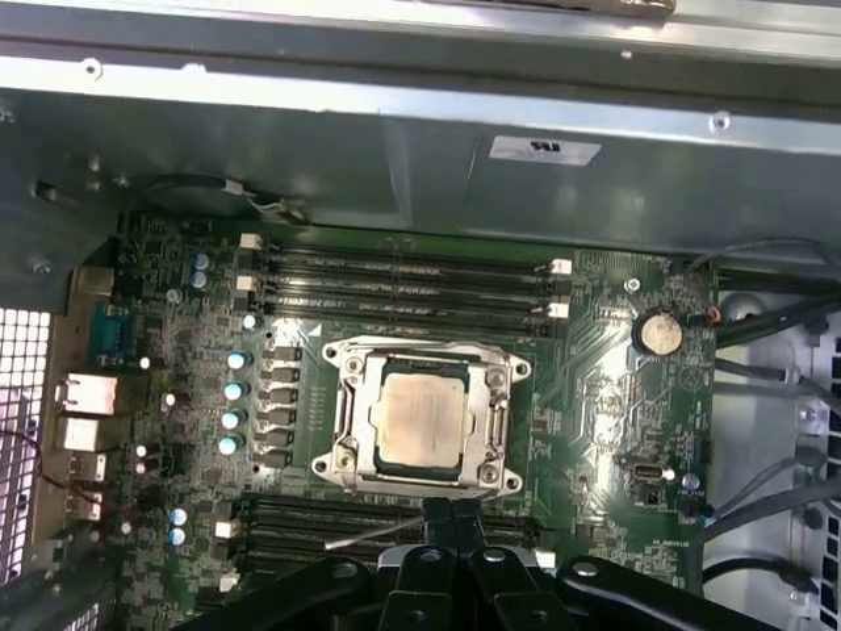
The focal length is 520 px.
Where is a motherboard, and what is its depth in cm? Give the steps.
Pixel: (339, 375)
Opposite edges: (131, 421), (708, 449)
Size in pixels = sqrt((708 - 131)^2 + (449 - 421)^2) = 578 px
Actual size: about 28.3 cm
Distance from the camera = focal length * actual size / size in pixels = 520 * 28.3 / 578 = 25.5 cm
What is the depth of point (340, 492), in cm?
25.4
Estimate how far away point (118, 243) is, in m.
0.260
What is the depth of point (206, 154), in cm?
18.5
